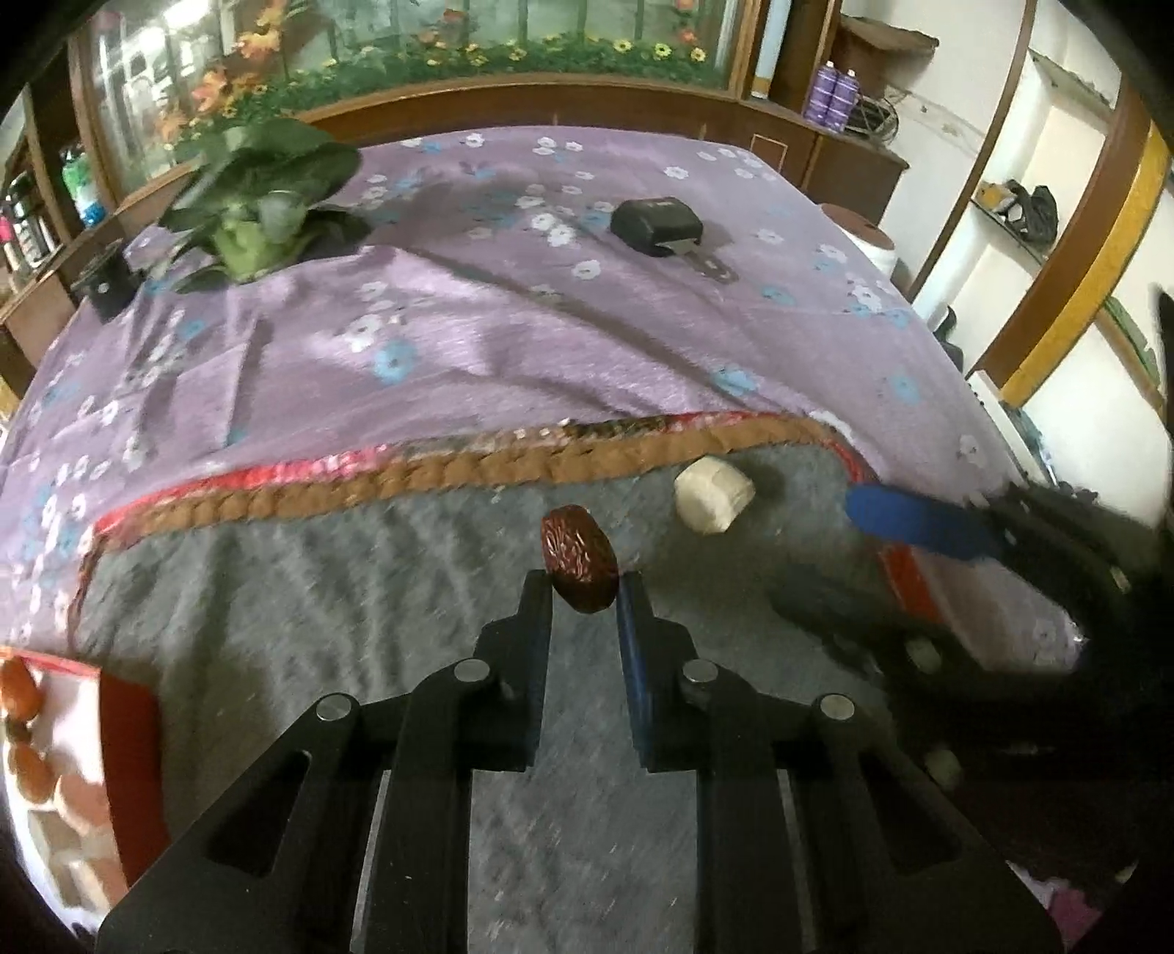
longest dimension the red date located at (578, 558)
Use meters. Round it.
0.03 m

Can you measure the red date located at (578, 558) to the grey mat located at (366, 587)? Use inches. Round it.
3 in

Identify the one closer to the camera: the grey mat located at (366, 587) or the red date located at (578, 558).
the red date

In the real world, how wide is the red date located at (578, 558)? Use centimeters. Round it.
2 cm

